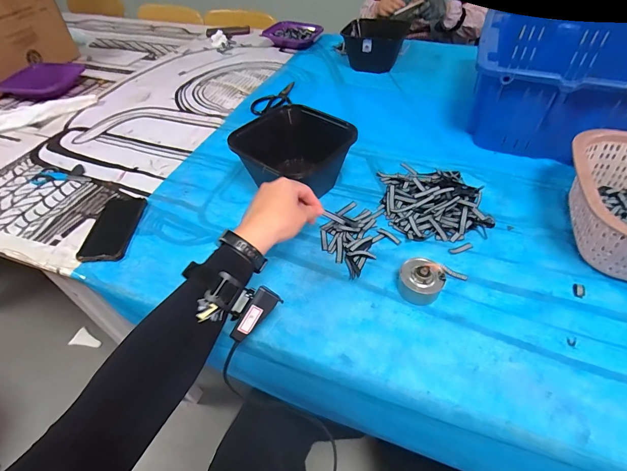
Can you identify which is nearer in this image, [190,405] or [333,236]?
[333,236]

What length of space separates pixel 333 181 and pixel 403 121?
0.31 metres

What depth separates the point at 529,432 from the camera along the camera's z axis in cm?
35.8

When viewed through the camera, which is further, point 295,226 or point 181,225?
point 181,225

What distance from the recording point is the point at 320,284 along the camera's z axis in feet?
1.61

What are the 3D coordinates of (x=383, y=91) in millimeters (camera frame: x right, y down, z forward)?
(194, -399, 919)

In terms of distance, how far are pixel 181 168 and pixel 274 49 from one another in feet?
2.44

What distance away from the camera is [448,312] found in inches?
17.86

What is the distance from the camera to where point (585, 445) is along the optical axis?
0.35 m

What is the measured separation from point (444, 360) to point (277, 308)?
0.22m

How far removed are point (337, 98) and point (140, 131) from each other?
50.7 centimetres

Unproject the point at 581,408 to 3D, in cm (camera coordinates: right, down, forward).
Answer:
(29.9, 19.3, 37.0)

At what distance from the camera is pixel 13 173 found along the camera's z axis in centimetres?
73.6

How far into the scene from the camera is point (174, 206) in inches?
24.15

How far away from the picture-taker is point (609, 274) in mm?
473

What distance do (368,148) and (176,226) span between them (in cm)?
42.1

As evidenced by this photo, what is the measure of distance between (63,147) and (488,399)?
1.00 metres

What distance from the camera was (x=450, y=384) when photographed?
390 mm

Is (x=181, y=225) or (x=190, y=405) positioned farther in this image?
(x=190, y=405)

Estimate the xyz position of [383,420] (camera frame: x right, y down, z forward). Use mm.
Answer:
(98, 257, 459)

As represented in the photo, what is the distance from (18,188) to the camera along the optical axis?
2.287 ft

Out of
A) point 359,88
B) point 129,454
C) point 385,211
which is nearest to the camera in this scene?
point 129,454

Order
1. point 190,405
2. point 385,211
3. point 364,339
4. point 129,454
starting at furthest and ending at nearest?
1. point 190,405
2. point 385,211
3. point 364,339
4. point 129,454
